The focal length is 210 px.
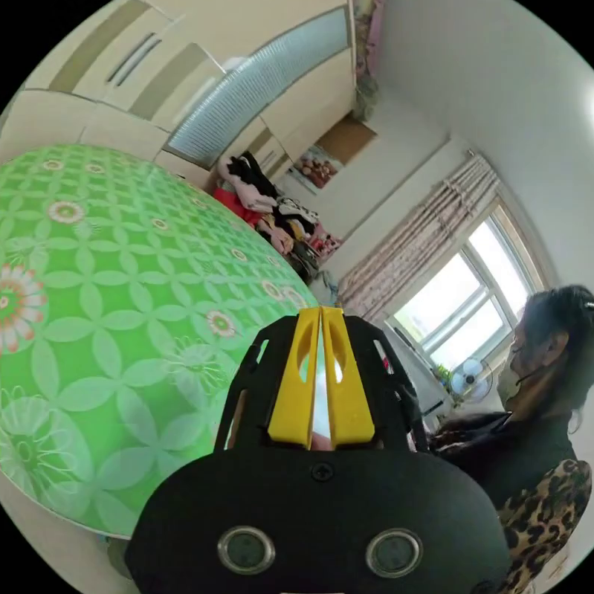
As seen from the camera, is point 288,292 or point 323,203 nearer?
point 288,292

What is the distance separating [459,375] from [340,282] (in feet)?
6.75

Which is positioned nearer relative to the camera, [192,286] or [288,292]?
[192,286]

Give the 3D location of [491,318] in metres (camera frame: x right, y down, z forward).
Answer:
(3.221, 0.298, 2.522)

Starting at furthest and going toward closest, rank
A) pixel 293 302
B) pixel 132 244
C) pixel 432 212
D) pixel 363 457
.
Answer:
pixel 432 212 → pixel 293 302 → pixel 132 244 → pixel 363 457

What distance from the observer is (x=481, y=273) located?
7.652ft

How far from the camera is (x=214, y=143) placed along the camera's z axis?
4.026 ft

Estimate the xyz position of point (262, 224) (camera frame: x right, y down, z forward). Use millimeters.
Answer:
(-361, -743, 2061)

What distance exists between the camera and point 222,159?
1.39m

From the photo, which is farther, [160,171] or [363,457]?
[160,171]

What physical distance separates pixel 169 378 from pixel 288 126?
221.2cm

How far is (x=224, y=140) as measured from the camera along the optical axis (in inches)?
50.17

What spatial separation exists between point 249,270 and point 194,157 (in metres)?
1.15

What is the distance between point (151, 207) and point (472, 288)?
12.169 ft

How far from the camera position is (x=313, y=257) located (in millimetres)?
2549

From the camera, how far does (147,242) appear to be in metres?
0.41

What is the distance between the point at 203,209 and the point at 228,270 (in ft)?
1.44

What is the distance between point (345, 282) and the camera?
2450 millimetres

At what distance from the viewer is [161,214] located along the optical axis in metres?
0.54

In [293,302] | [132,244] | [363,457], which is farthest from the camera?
[293,302]

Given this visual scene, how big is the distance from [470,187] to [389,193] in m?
1.07

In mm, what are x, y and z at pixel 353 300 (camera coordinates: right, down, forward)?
(651, 39, 2352)

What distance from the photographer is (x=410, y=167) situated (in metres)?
2.14
